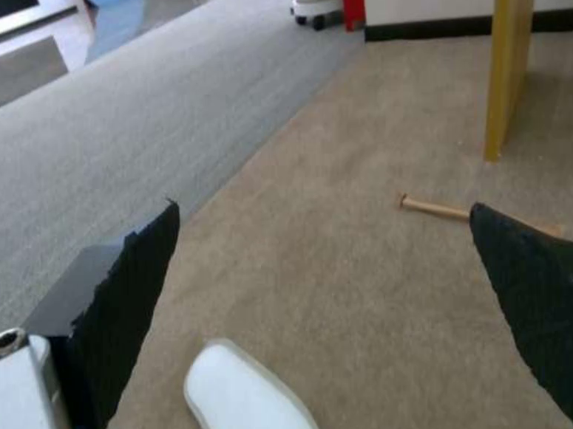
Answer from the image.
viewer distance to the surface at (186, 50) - 2.133 m
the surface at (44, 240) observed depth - 0.939 m
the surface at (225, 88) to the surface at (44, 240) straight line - 0.772 m
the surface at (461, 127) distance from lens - 0.805 m
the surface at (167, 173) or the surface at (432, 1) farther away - the surface at (432, 1)
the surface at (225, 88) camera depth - 1.444 m
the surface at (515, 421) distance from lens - 0.371 m
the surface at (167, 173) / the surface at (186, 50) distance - 1.304 m
